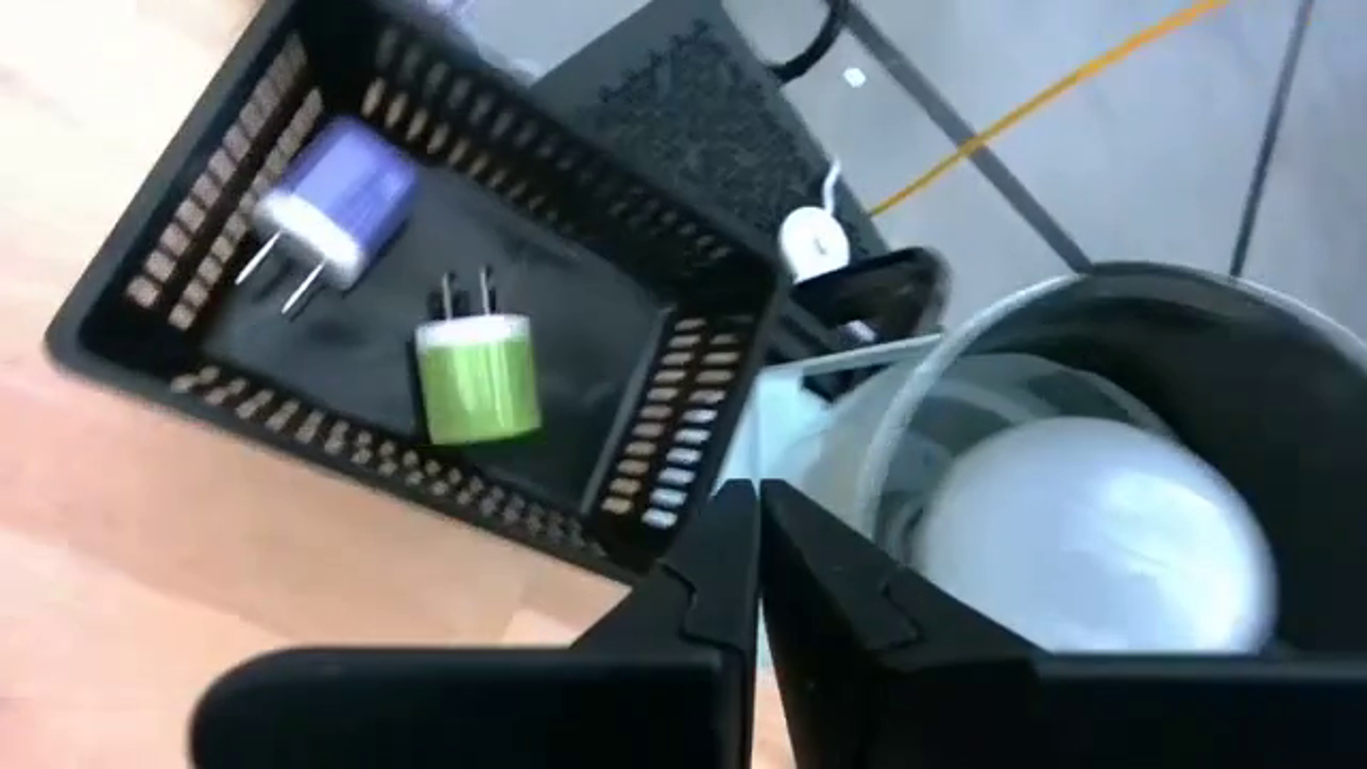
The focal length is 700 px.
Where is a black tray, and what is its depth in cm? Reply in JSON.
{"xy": [528, 193], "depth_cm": 22.6}
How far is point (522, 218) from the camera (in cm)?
23.4
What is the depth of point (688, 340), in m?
0.25
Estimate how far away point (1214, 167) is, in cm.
222.0
